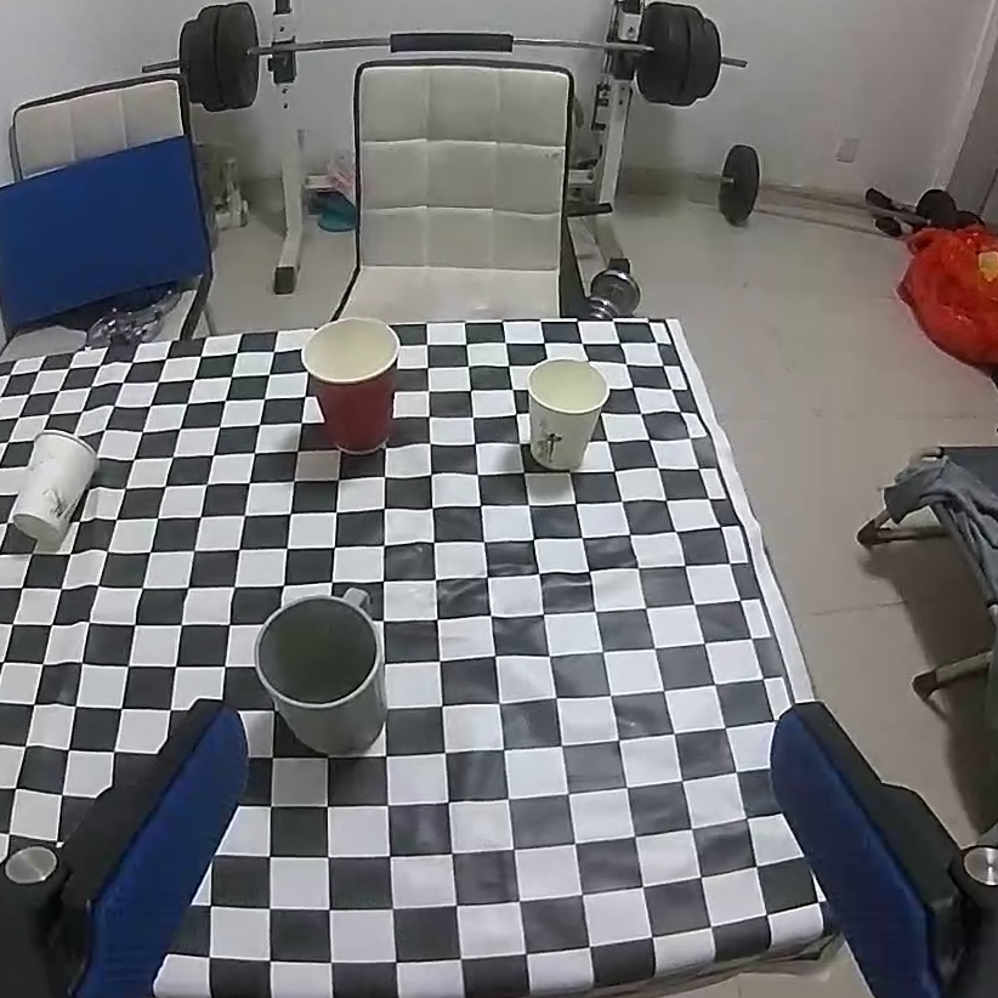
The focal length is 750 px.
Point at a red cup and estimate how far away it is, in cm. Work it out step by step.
Pixel: (353, 353)
Opposite edges: (350, 318), (350, 453)
Size in the image = 453 - 318 = 135 px
True size ≈ 13.1 cm
Depth = focal length × true size / size in the image = 750 × 13.1 / 135 = 72.8 cm
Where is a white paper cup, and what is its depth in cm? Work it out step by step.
Pixel: (562, 392)
Opposite edges: (567, 470), (569, 360)
Size in the image = √((569 - 567)² + (470 - 360)²) = 110 px
True size ≈ 10.7 cm
Depth = focal length × true size / size in the image = 750 × 10.7 / 110 = 73.0 cm
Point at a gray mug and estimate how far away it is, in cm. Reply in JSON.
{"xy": [319, 650], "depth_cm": 52.9}
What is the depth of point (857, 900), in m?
0.085
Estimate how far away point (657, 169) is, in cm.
259.8
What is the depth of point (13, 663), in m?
0.562
